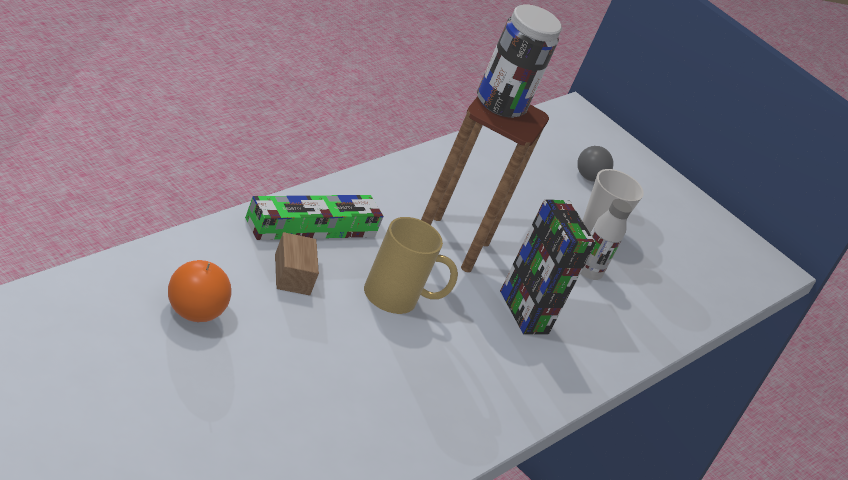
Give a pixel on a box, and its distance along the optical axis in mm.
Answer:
(314, 216), 2223 mm

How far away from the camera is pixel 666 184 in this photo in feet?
8.806

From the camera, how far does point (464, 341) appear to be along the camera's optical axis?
7.182 ft

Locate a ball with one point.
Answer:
(594, 162)

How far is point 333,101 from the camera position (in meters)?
3.927

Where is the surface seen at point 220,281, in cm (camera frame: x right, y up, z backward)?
(-24.8, -5.1, -200.9)

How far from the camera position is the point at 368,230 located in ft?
7.501

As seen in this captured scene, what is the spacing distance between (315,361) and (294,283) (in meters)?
0.128

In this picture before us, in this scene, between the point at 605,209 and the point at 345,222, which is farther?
the point at 605,209

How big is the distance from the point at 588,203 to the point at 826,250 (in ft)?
1.318

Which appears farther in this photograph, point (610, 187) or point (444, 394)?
point (610, 187)

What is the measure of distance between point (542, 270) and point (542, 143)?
0.490m

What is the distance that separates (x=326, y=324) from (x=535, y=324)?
30.0cm

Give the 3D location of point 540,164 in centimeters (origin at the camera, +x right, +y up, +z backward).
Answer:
(18.4, 11.9, -260.0)

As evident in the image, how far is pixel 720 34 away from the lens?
2609 millimetres

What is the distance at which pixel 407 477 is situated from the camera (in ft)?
6.407

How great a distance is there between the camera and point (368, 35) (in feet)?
13.868

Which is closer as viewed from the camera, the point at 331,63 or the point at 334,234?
the point at 334,234

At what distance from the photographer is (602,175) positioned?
8.153 ft
